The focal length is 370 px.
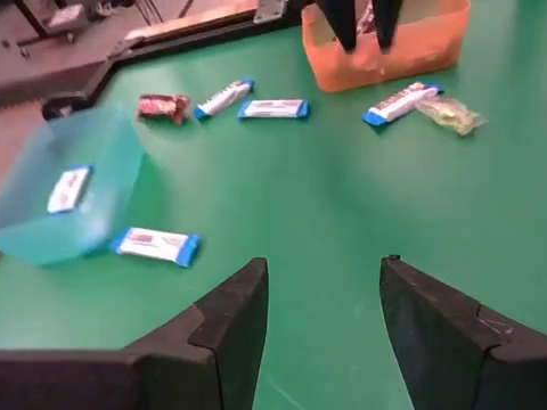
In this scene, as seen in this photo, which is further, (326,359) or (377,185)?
(377,185)

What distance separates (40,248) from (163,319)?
0.160 meters

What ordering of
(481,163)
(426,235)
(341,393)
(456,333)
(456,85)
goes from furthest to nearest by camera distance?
(456,85)
(481,163)
(426,235)
(341,393)
(456,333)

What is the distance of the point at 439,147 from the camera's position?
1.156 feet

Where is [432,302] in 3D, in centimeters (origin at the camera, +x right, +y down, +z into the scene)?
(3.2, 2.0, 7.3)

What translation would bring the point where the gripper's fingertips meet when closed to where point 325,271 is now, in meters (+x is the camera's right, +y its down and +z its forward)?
(0.027, 0.034, 0.192)

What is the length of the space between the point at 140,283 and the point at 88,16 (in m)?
4.502

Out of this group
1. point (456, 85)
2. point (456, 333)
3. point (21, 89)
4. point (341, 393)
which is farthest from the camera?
point (21, 89)

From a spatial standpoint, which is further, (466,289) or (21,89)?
(21,89)

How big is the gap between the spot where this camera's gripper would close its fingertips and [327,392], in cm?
16.9

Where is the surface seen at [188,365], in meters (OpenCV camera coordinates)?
(-0.011, 0.021, 0.047)

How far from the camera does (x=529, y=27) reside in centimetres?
43.8

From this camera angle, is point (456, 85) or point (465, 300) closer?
point (465, 300)

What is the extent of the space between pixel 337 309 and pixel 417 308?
0.679 ft

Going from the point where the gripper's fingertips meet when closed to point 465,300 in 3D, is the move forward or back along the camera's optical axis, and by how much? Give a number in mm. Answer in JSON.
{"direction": "back", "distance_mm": 34}

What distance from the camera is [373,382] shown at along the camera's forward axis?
0.237 m

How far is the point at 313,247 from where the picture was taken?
31.9cm

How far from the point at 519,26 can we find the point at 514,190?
0.278 meters

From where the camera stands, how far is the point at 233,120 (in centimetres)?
48.5

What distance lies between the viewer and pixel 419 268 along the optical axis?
27.7cm

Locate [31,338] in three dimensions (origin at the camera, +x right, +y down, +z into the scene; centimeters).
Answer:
(-22.1, 12.2, 34.3)

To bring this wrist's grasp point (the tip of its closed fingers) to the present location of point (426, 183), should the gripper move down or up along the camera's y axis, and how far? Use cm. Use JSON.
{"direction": "up", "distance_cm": 3.9}

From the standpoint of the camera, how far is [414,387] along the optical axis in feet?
0.267

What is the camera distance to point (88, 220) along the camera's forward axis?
1.179 feet

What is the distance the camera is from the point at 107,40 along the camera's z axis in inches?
138.70

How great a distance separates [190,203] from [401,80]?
0.949 ft

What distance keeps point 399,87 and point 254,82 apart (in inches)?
8.11
